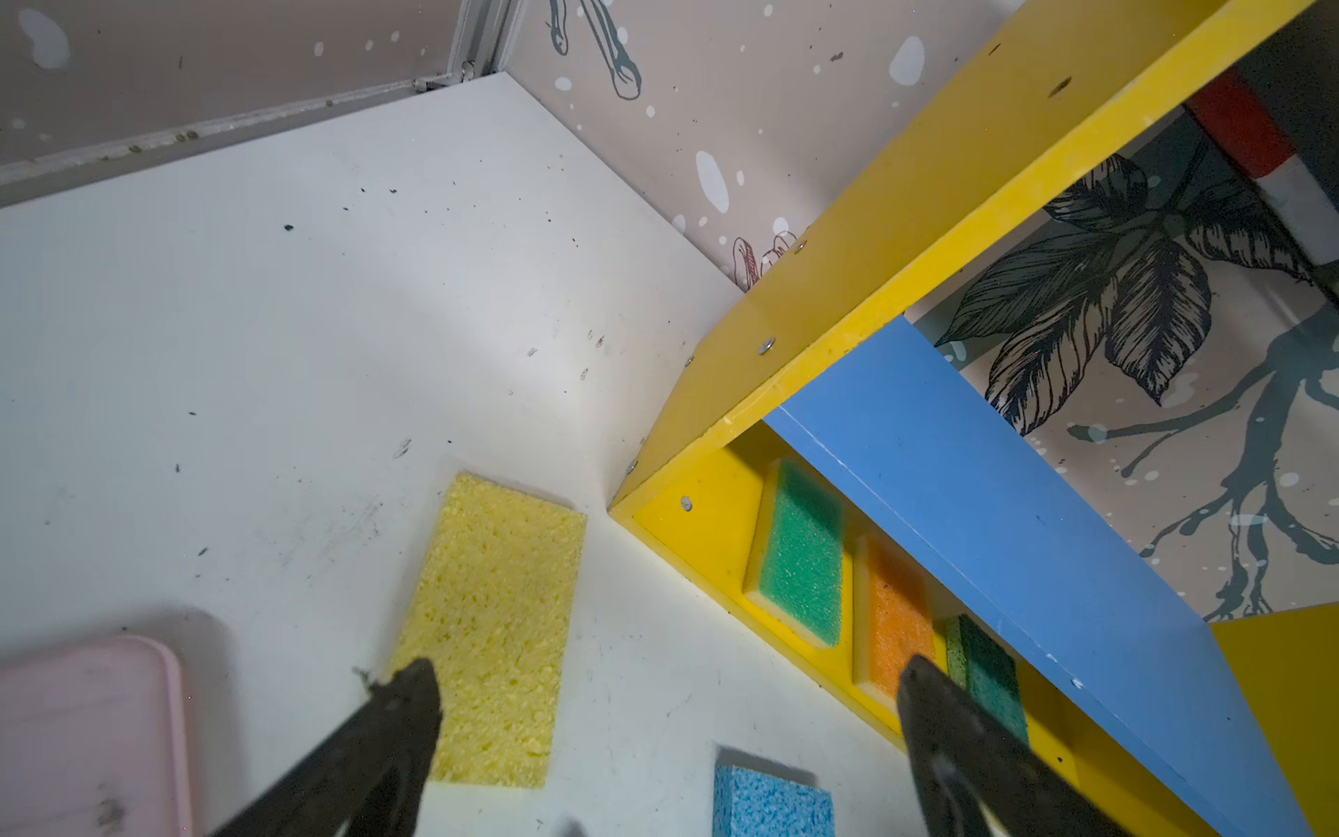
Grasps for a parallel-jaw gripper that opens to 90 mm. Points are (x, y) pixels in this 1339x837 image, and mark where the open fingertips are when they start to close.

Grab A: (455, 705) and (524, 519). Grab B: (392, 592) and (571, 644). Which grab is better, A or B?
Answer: B

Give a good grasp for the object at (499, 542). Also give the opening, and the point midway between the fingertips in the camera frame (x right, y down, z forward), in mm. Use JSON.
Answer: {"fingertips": [[388, 600], [573, 638]], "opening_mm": 90, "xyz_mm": [-87, 97, 230]}

